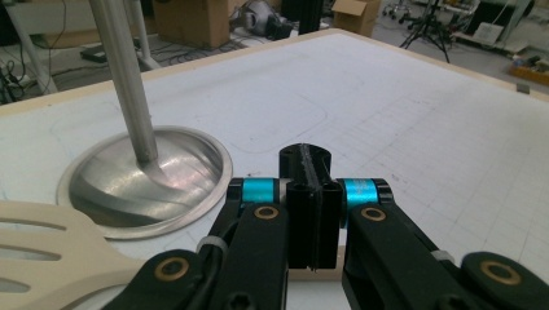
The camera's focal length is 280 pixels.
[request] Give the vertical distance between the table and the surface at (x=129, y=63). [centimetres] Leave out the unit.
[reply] 10.6
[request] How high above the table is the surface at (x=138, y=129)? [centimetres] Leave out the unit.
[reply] 5.1
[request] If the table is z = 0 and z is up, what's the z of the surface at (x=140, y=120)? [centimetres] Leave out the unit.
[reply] 5.8
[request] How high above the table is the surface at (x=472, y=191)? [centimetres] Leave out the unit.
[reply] 0.0
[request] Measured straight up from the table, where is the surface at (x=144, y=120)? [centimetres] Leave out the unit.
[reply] 5.7
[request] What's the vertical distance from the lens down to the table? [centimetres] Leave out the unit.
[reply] 18.6
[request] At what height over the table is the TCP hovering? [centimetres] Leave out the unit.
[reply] 11.0
